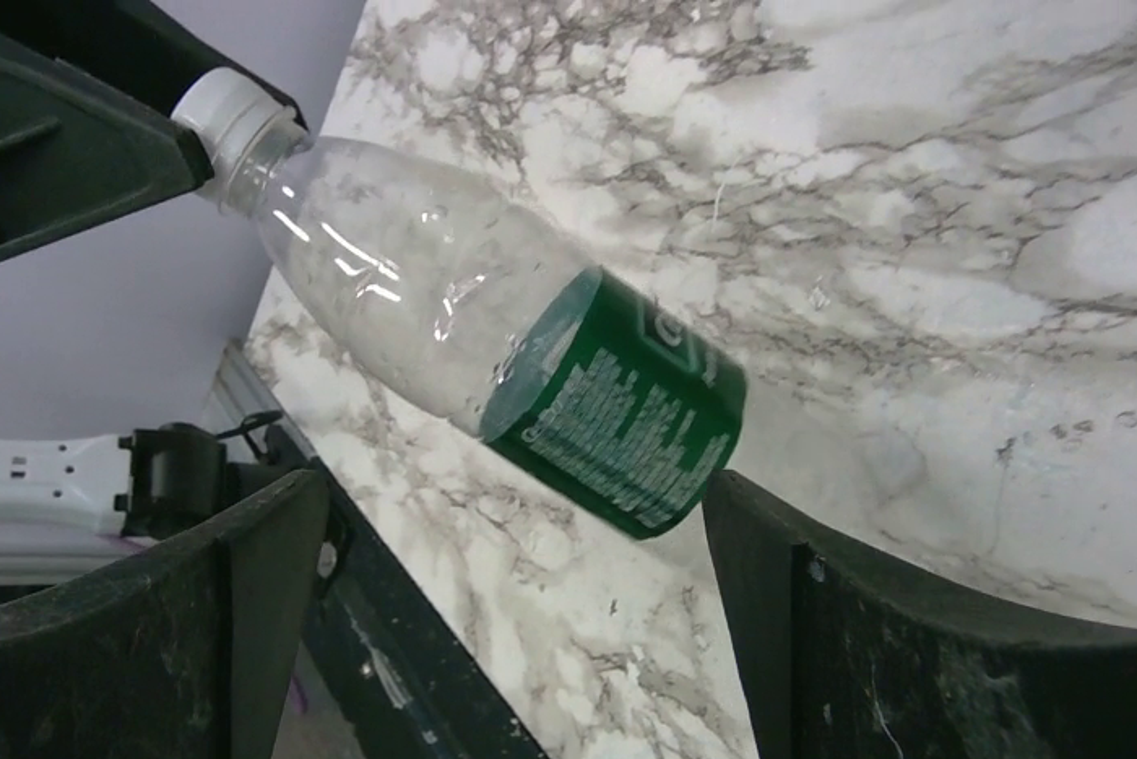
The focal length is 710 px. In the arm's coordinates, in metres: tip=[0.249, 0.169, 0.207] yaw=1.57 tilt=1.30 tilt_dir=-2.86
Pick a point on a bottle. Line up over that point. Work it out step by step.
Bottle: at (439, 316)
Going straight down, the gripper lands at: (868, 541)
Offset right in the image ≈ -0.013 m
Offset up in the image ≈ 0.039 m
Image right, in the arm's axes = (cos(yaw), sin(yaw)) = (cos(1.57), sin(1.57)) = (0.001, 1.000)
Image up, in the arm's axes = (-sin(yaw), cos(yaw)) = (-1.000, 0.001)
Move = offset right * image right + offset up * image up = -0.013 * (0.001, 1.000) + 0.039 * (-1.000, 0.001) = (-0.039, -0.013) m
Target = tip + move = (0.249, 0.169) + (-0.039, -0.013) = (0.210, 0.156) m
Length of the move = sqrt((-0.039)^2 + (-0.013)^2) = 0.041 m
Lined up before the move (within 0.02 m)? 0.041 >= 0.02, so no
